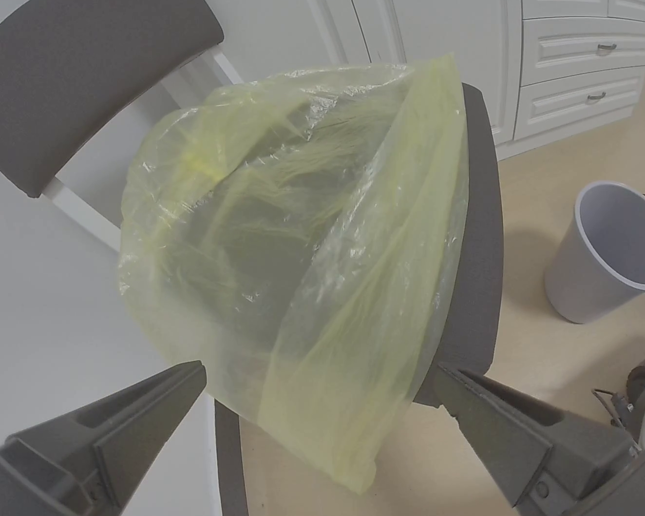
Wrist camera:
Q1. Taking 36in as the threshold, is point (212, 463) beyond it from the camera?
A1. no

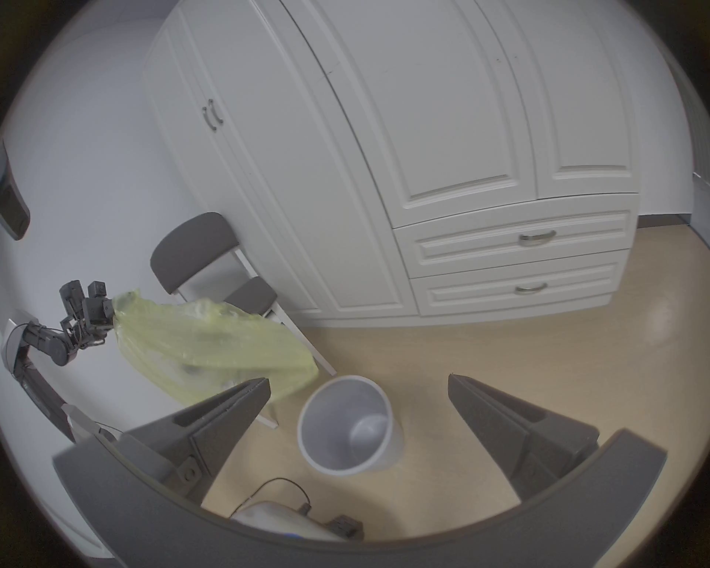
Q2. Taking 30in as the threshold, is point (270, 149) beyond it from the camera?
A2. no

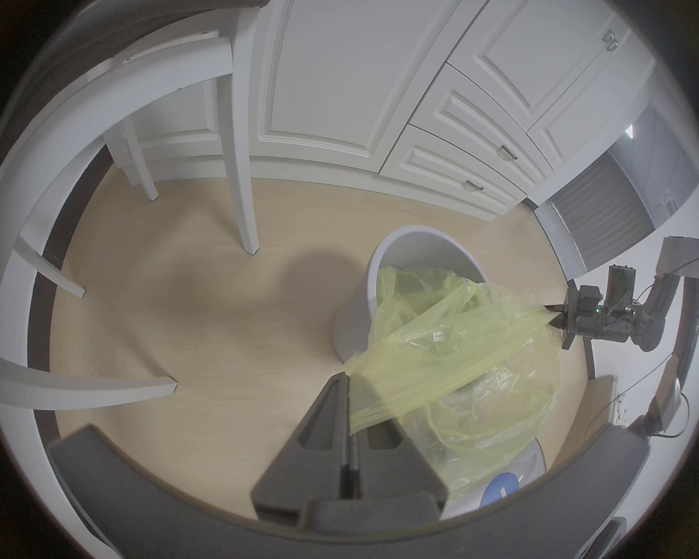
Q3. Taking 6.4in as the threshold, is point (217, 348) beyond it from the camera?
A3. yes

